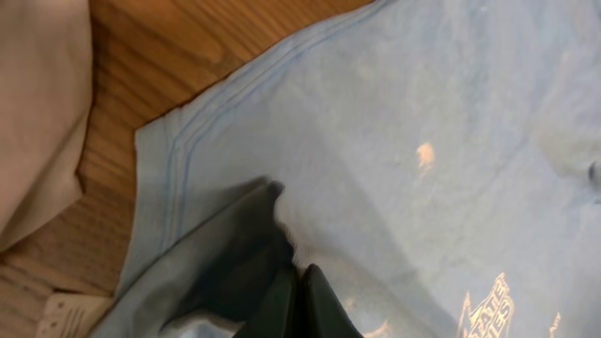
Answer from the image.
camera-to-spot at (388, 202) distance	18.6 centimetres
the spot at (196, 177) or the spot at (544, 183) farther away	the spot at (544, 183)
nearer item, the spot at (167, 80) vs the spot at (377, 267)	the spot at (167, 80)
